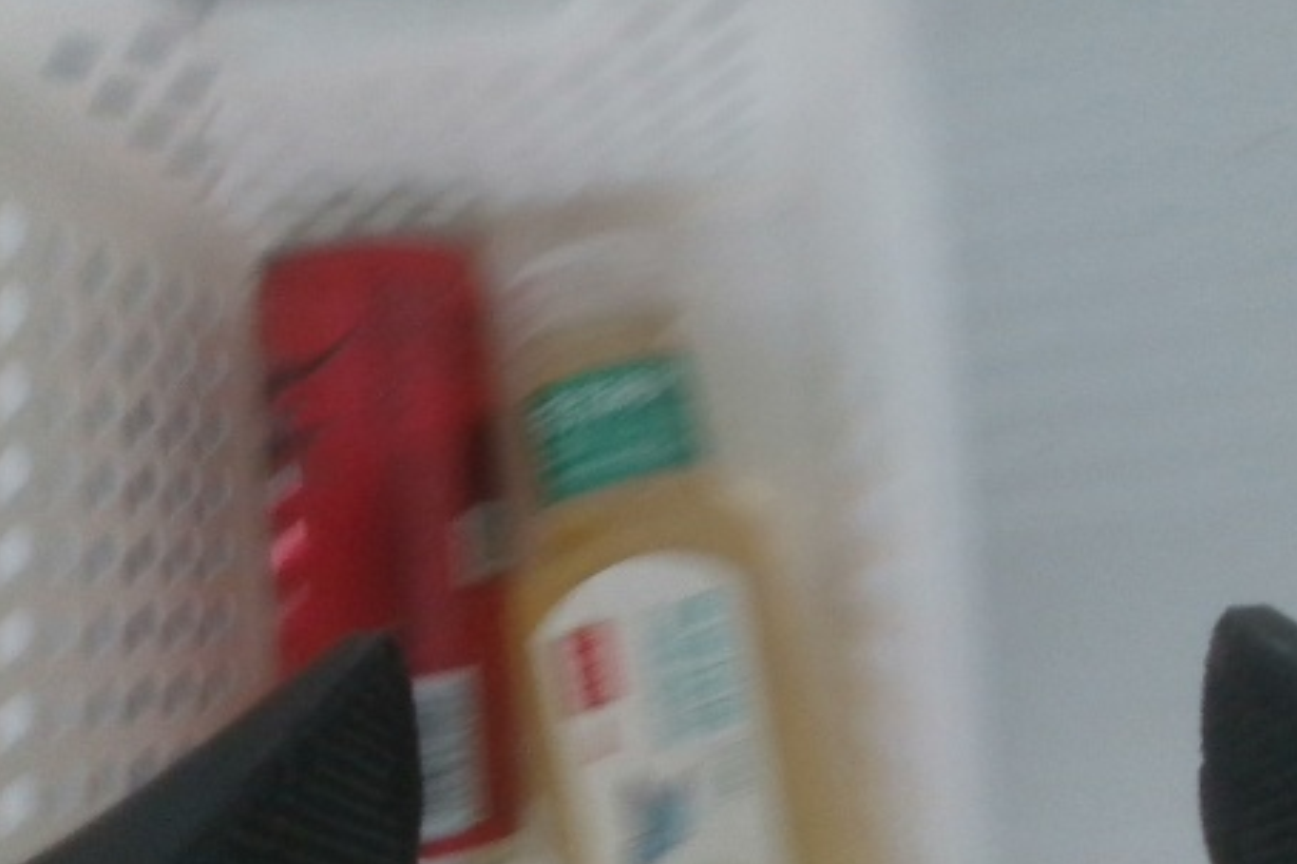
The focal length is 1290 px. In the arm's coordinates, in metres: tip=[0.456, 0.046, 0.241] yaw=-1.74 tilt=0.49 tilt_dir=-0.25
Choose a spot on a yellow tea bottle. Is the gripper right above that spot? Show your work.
Yellow tea bottle: at (648, 643)
Where the gripper would land: (764, 628)
Offset right in the image ≈ -0.024 m
Offset up in the image ≈ -0.002 m
Image right, in the arm's axes = (cos(yaw), sin(yaw)) = (cos(-1.74), sin(-1.74)) = (-0.168, -0.986)
Image up, in the arm's axes = (-sin(yaw), cos(yaw)) = (0.986, -0.168)
Move = offset right × image right + offset up × image up = -0.024 × (-0.168, -0.986) + (-0.002) × (0.986, -0.168) = (0.002, 0.024) m
New position = tip + move = (0.456, 0.046) + (0.002, 0.024) = (0.458, 0.070) m
Length of the move = √(0.002² + 0.024²) = 0.024 m
Lined up (within 0.02 m)? 0.024 ≥ 0.02, so no
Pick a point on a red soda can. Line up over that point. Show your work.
Red soda can: at (377, 528)
Where the gripper would land: (764, 628)
Offset right in the image ≈ -0.081 m
Offset up in the image ≈ 0.023 m
Image right, in the arm's axes = (cos(yaw), sin(yaw)) = (cos(-1.74), sin(-1.74)) = (-0.168, -0.986)
Image up, in the arm's axes = (-sin(yaw), cos(yaw)) = (0.986, -0.168)
Move = offset right × image right + offset up × image up = -0.081 × (-0.168, -0.986) + 0.023 × (0.986, -0.168) = (0.036, 0.076) m
New position = tip + move = (0.456, 0.046) + (0.036, 0.076) = (0.492, 0.122) m
Length of the move = √(0.036² + 0.076²) = 0.084 m
Lined up to begin with (within 0.02 m)? 0.084 ≥ 0.02, so no
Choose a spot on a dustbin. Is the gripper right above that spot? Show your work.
Dustbin: at (24, 443)
Where the gripper would land: (764, 628)
Offset right in the image ≈ -0.143 m
Offset up in the image ≈ 0.042 m
Image right, in the arm's axes = (cos(yaw), sin(yaw)) = (cos(-1.74), sin(-1.74)) = (-0.168, -0.986)
Image up, in the arm's axes = (-sin(yaw), cos(yaw)) = (0.986, -0.168)
Move = offset right × image right + offset up × image up = -0.143 × (-0.168, -0.986) + 0.042 × (0.986, -0.168) = (0.065, 0.134) m
New position = tip + move = (0.456, 0.046) + (0.065, 0.134) = (0.521, 0.180) m
Length of the move = √(0.065² + 0.134²) = 0.149 m
Lined up (within 0.02 m)? 0.149 ≥ 0.02, so no
